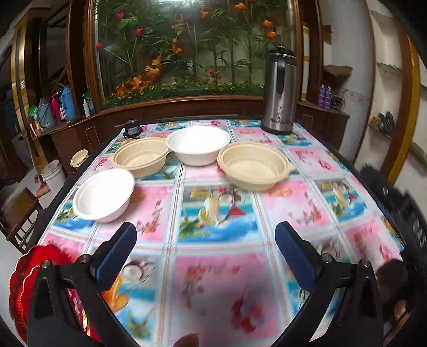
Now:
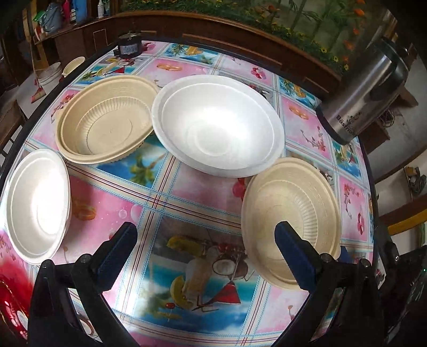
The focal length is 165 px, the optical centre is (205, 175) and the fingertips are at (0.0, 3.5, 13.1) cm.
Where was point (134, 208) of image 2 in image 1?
[168, 188]
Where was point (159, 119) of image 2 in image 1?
[171, 145]
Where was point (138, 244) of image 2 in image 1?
[174, 201]
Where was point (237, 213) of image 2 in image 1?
[223, 176]
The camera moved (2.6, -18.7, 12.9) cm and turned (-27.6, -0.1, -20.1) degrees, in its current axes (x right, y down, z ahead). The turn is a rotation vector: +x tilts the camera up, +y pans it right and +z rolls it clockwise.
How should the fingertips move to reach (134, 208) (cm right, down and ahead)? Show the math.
Match in image 1: (168, 188)
Lens distortion: small
Without the rotation = (168, 188) rotated by (27.6, 0.1, 20.1) degrees = (177, 91)
Shift in y = 91 - 208 = -117 px
Pixels from centre = 91 - 175 = -84 px
Depth = (focal length * move down - pixels from centre * move ahead) / shift = (165 * (-18.7) - (-84) * 12.9) / (-117) = (-3085.5 - (-1083.6)) / (-117) = -2001.9 / (-117) = 17.1 cm
Right of the camera ≈ -8.1 cm
Down from the camera ≈ 3.8 cm
From the fingertips = (right, down, depth) - fingertips = (-8.1, 3.8, 17.1) - (0.0, 3.5, 13.1) = (-8.1, 0.3, 4.0) cm
Between the fingers? no
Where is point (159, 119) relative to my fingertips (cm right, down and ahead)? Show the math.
Match in image 1: (171, 145)
Lens distortion: small
Without the rotation = (171, 145) rotated by (27.6, 0.1, 20.1) degrees = (195, 34)
Shift in y = 34 - 119 = -85 px
Pixels from centre = 34 - 175 = -141 px
Depth = (focal length * move down - pixels from centre * move ahead) / shift = (165 * (-18.7) - (-141) * 12.9) / (-85) = (-3085.5 - (-1818.9)) / (-85) = -1266.6 / (-85) = 14.9 cm
Right of the camera ≈ -4.4 cm
Down from the camera ≈ -5.4 cm
From the fingertips = (right, down, depth) - fingertips = (-4.4, -5.4, 14.9) - (0.0, 3.5, 13.1) = (-4.4, -8.9, 1.8) cm
Between the fingers? no
